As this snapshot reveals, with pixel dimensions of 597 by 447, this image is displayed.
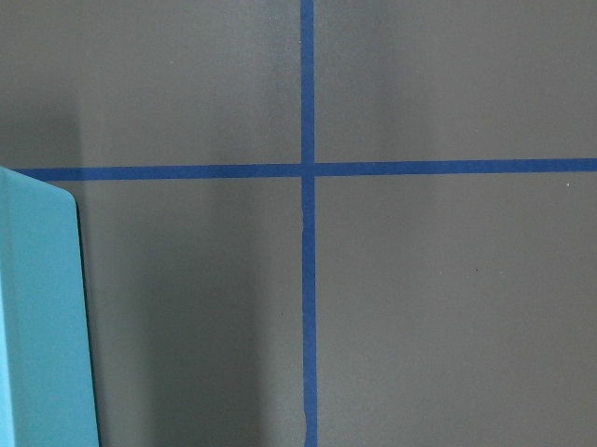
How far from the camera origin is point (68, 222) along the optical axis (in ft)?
1.008

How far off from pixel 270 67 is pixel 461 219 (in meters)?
0.184

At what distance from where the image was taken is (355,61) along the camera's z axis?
32.6 cm

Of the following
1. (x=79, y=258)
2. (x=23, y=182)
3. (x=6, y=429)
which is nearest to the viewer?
(x=6, y=429)

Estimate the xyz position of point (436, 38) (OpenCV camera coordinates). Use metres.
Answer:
(0.104, -0.139, 0.325)

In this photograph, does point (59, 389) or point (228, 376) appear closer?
point (59, 389)

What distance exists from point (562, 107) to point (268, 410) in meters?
0.319

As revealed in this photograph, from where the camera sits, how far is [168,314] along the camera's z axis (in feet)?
1.070

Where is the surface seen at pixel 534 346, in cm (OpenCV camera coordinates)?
(17.7, 9.4, 32.2)

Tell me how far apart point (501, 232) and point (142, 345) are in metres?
0.284

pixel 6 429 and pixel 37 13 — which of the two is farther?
pixel 37 13

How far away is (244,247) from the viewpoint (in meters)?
0.326

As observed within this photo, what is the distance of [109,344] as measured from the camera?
0.327 meters

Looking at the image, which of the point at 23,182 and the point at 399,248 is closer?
the point at 23,182

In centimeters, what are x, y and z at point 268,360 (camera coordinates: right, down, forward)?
(-2.3, 10.5, 32.5)

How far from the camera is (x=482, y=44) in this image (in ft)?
1.064

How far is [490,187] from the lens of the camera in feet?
1.061

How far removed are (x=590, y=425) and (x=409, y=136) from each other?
0.842 ft

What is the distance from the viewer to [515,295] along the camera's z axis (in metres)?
0.323

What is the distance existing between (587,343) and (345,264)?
191 millimetres

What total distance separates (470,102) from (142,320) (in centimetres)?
29.8

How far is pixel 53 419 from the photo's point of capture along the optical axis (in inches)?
10.18

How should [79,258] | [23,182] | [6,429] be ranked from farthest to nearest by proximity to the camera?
[79,258], [23,182], [6,429]
